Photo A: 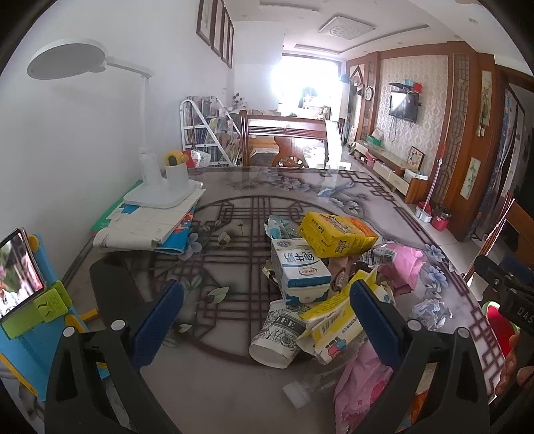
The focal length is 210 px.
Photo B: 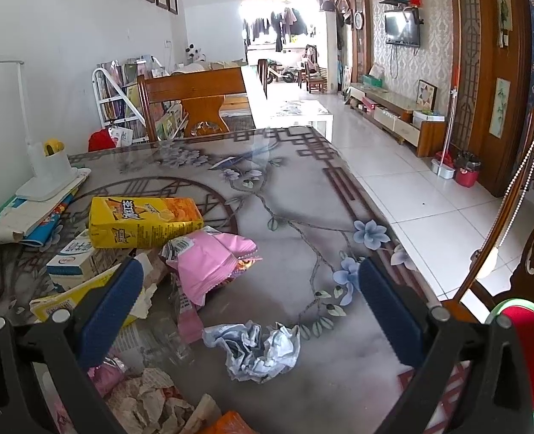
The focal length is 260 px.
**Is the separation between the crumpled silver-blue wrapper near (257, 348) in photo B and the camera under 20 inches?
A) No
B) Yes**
B

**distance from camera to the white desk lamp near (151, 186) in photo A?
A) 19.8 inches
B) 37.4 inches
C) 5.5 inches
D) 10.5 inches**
A

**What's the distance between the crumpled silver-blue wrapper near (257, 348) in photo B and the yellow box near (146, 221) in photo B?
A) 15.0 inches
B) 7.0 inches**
B

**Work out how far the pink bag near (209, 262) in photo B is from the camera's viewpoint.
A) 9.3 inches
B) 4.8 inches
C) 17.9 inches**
A

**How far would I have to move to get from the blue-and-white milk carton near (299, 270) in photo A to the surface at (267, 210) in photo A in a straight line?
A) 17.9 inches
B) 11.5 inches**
B

